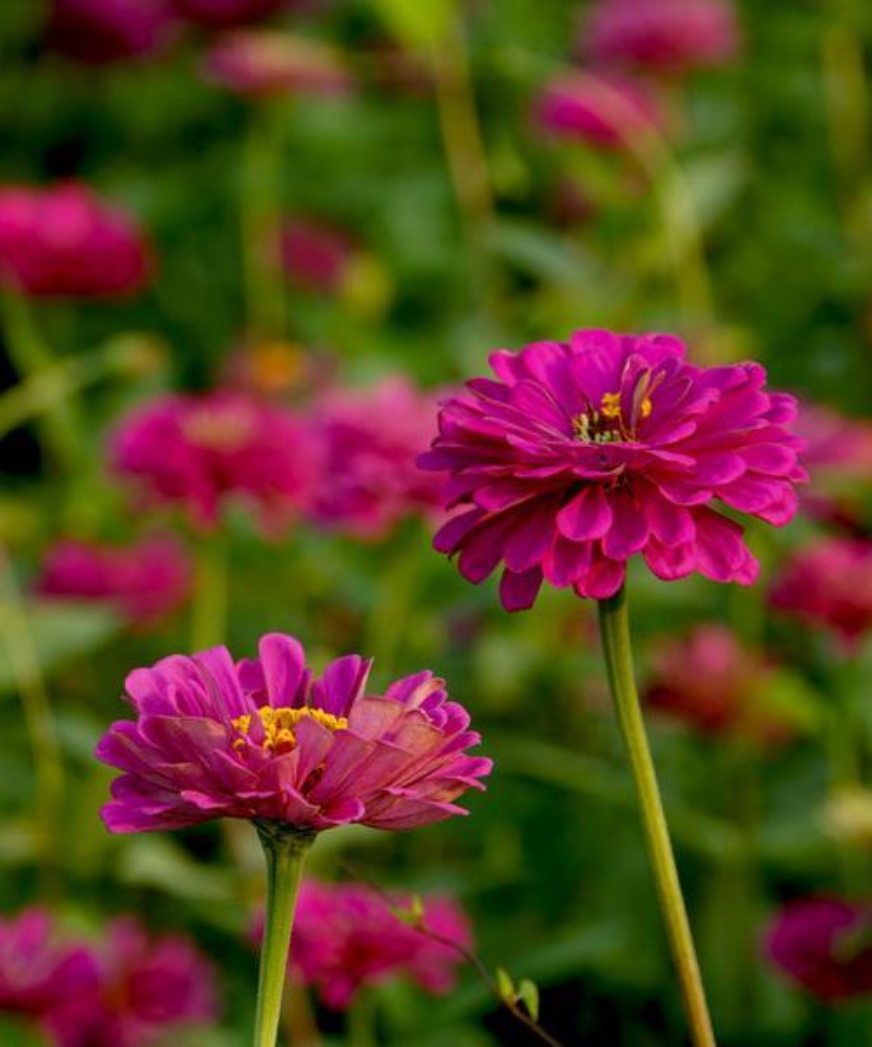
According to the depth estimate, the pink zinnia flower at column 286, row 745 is 65.8 centimeters from the camera.
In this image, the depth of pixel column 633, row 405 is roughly 71.1 centimeters.
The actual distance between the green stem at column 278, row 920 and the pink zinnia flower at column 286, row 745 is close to 3.6 centimeters.
